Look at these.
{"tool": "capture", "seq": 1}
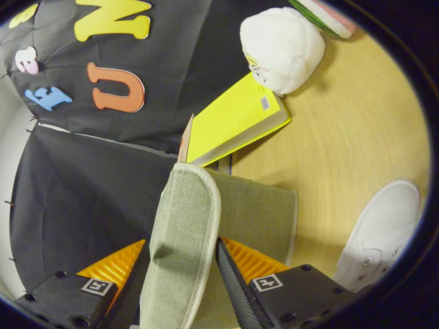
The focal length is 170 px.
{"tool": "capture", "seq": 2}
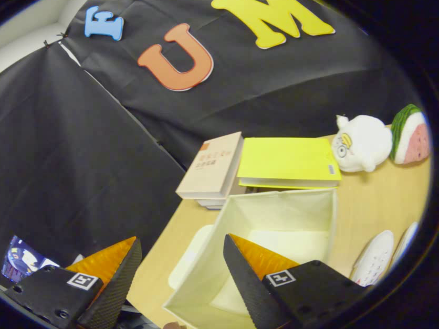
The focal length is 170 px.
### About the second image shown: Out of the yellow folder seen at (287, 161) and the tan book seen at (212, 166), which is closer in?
the yellow folder

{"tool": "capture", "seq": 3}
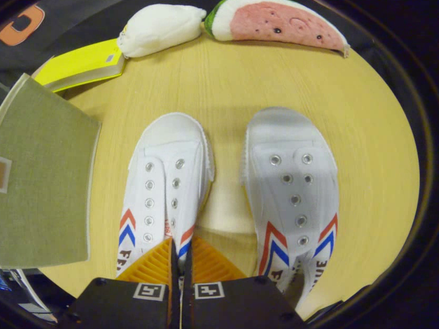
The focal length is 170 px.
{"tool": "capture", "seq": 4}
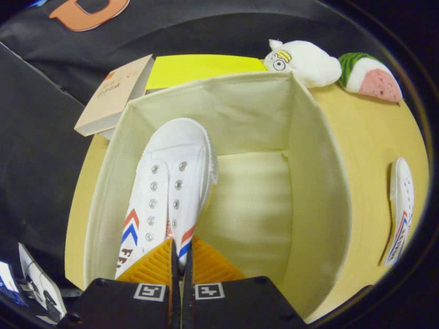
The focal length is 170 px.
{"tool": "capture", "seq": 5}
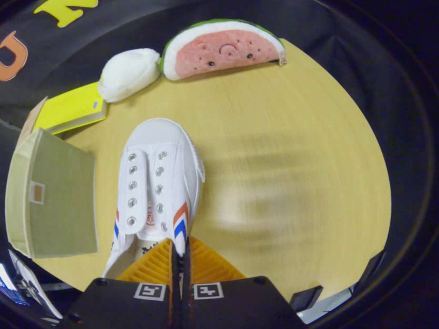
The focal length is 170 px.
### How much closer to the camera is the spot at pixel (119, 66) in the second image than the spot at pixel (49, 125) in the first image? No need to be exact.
0.19m

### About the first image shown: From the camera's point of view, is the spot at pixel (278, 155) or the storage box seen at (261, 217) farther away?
the spot at pixel (278, 155)

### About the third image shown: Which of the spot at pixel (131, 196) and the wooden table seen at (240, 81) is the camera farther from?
the wooden table seen at (240, 81)

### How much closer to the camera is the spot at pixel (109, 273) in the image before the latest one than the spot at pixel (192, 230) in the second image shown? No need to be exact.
0.43m

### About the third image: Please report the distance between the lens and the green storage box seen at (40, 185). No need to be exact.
0.11m

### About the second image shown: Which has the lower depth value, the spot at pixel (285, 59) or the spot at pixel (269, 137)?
the spot at pixel (285, 59)

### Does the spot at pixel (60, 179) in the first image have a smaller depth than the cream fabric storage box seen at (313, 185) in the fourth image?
no

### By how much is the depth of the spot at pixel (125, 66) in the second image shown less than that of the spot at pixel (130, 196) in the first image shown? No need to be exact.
0.30m

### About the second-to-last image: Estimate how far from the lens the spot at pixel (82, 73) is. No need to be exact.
0.41m

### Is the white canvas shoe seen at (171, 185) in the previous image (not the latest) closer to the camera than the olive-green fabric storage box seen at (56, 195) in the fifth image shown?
yes

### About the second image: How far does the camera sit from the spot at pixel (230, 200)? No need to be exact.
0.32m

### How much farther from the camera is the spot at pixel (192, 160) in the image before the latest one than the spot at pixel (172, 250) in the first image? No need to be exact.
0.03m

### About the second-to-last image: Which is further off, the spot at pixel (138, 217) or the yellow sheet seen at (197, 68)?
the yellow sheet seen at (197, 68)

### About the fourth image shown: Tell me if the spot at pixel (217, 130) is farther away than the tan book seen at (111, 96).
no

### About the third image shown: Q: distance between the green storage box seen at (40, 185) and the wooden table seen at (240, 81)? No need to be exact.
0.31m

